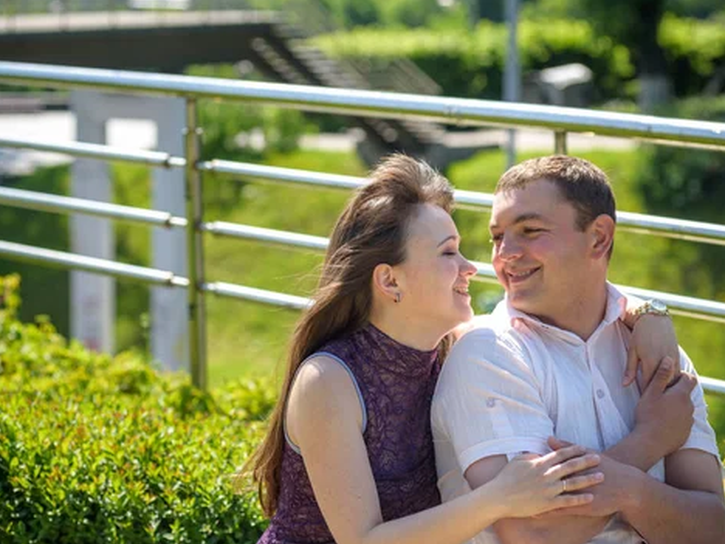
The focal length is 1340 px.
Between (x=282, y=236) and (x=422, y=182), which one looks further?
(x=282, y=236)

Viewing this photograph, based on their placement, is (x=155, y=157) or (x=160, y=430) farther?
(x=155, y=157)

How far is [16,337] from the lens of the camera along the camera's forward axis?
203 inches

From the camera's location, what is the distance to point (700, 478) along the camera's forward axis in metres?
2.69

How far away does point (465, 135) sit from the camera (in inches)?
1154

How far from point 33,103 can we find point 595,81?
15264 millimetres

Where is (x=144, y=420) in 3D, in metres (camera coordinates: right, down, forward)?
(-0.63, 0.43, 3.85)

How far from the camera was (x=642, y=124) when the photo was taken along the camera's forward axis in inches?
134

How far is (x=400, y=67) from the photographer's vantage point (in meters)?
32.2

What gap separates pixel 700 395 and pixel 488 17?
74.0 metres

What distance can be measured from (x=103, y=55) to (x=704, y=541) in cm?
2401

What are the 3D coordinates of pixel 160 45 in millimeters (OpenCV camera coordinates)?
(-4054, -4536, 26833)

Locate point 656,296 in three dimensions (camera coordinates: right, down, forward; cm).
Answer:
(74, 6, 335)

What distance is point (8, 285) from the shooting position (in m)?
5.54

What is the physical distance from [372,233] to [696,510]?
838 millimetres

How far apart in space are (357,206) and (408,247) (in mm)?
138

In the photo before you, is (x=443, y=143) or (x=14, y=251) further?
(x=443, y=143)

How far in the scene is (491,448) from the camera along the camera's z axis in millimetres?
2562

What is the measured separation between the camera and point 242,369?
1822 centimetres

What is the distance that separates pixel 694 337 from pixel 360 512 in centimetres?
1611

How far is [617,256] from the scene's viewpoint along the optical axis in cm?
2031

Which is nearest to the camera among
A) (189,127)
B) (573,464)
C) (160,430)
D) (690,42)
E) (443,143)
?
(573,464)

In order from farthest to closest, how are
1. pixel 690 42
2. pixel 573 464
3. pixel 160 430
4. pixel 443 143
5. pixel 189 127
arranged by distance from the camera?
pixel 690 42, pixel 443 143, pixel 189 127, pixel 160 430, pixel 573 464
